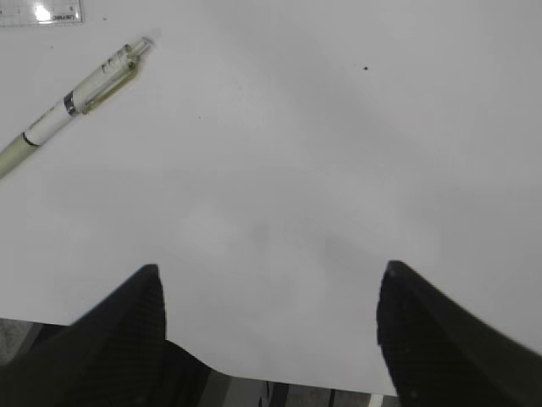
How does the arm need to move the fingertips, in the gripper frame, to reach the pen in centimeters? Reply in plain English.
Roughly 8.2 centimeters to the left, 3.6 centimeters up and 14.8 centimeters forward.
